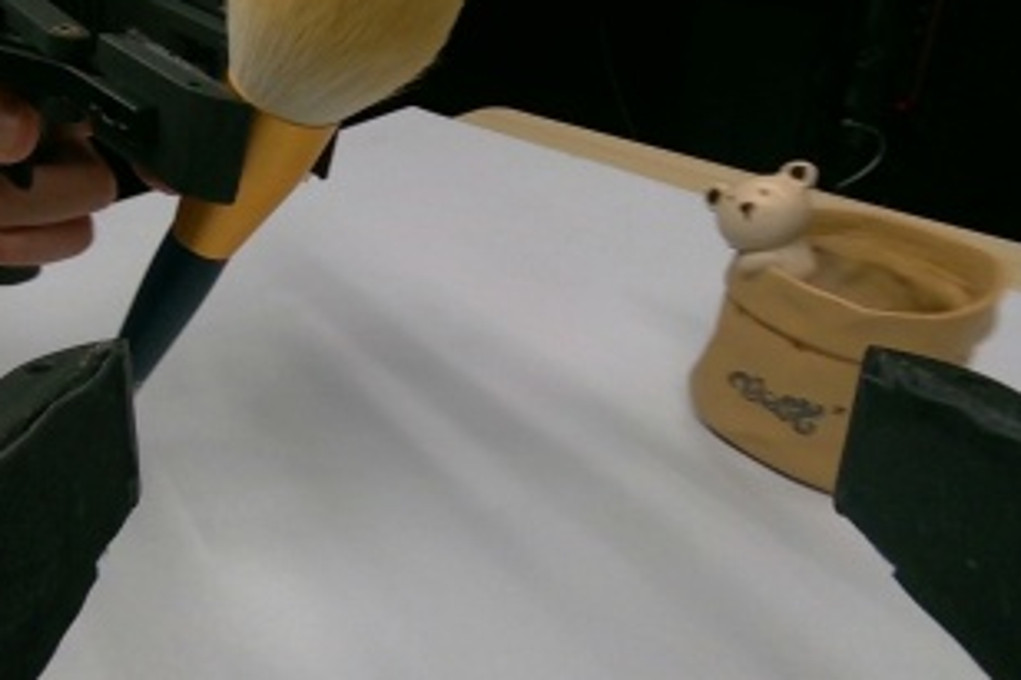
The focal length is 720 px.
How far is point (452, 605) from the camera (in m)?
0.227
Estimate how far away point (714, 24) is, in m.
1.439
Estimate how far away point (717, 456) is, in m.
0.269
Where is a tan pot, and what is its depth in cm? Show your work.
Location: (903, 286)
Opposite edges: (724, 439), (936, 233)
Span in the image = √((936 − 724)² + (439 − 233)²) = 296 px
Real span ≈ 10.0 cm
Distance from the camera = focal length × real span ÷ span in the image = 720 × 10.0 ÷ 296 = 24.3 cm
